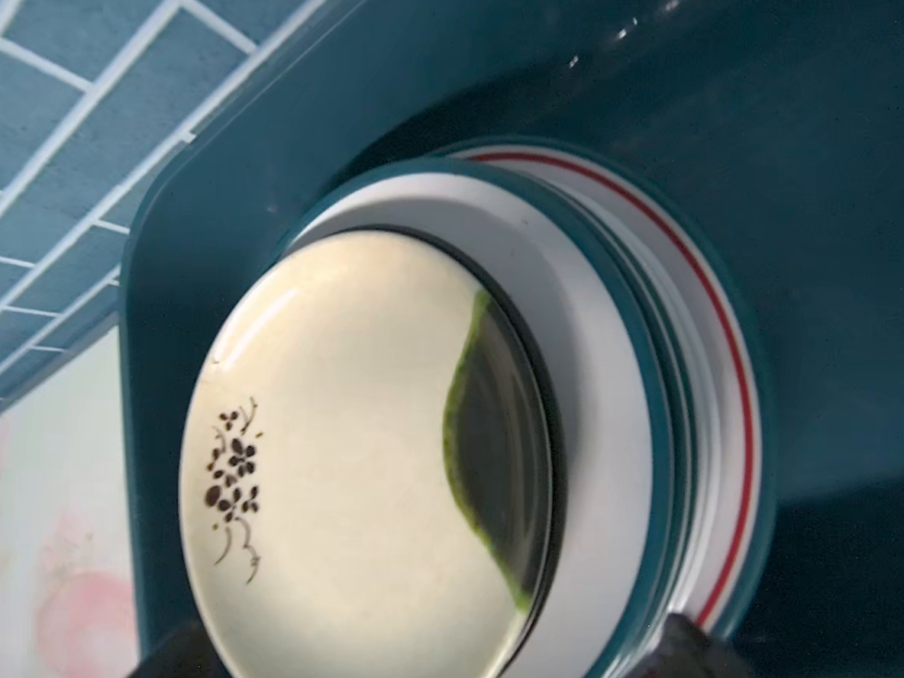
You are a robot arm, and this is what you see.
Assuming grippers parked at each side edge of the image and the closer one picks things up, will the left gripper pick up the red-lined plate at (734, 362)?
no
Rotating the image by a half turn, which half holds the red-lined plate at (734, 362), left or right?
left
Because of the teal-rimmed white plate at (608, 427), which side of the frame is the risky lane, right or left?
right
